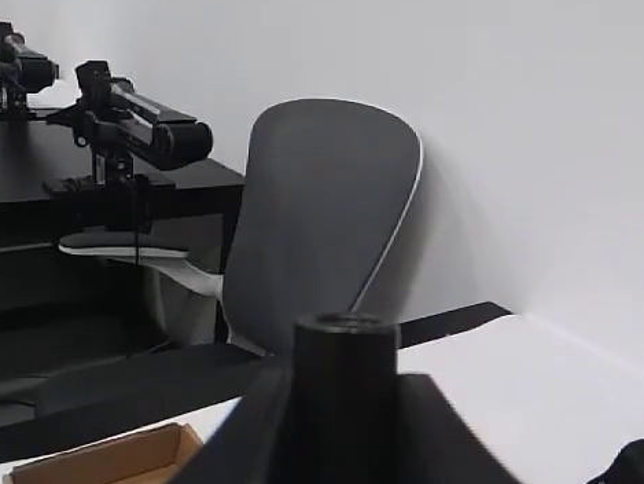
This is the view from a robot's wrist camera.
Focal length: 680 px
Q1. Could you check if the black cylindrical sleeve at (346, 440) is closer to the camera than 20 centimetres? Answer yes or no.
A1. yes

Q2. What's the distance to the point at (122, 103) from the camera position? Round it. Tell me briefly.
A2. 135 centimetres from the camera.

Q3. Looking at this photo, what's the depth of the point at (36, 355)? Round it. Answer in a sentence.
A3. It's about 212 centimetres away.

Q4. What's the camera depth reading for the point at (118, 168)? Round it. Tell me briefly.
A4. About 142 centimetres from the camera.

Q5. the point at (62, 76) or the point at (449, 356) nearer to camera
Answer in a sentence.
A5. The point at (449, 356) is in front.

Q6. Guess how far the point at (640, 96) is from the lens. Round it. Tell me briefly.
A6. Around 85 centimetres.

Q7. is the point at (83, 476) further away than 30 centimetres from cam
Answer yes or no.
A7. yes

